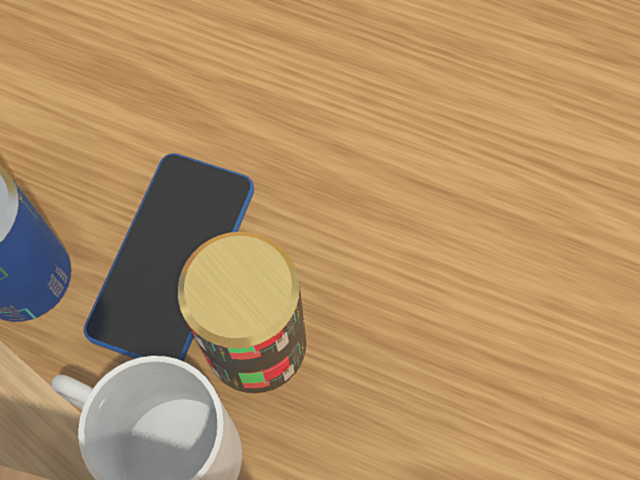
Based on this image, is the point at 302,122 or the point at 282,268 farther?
the point at 302,122

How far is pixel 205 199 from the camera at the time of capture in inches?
25.62

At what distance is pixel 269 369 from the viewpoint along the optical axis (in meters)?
0.556

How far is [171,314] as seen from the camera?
0.621 meters

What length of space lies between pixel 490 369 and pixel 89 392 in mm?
255

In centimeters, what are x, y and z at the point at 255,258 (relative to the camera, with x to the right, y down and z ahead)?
(-3.5, 1.0, 51.3)

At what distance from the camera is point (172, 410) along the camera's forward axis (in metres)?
0.600

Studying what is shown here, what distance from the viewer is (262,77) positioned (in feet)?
2.279

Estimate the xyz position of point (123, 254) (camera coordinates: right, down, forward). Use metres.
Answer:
(-0.133, 0.010, 0.637)

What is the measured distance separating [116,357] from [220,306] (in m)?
0.148

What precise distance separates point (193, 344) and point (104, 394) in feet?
0.367

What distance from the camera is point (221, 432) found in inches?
19.52

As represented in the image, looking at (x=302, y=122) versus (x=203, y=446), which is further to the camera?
(x=302, y=122)

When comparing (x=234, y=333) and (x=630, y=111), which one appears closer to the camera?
(x=234, y=333)

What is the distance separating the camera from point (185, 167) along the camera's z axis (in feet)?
2.165

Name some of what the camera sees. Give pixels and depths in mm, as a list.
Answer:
- can (245, 310): 502 mm
- mug (153, 423): 597 mm

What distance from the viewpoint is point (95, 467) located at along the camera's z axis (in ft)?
1.625

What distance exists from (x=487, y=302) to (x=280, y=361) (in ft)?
0.515
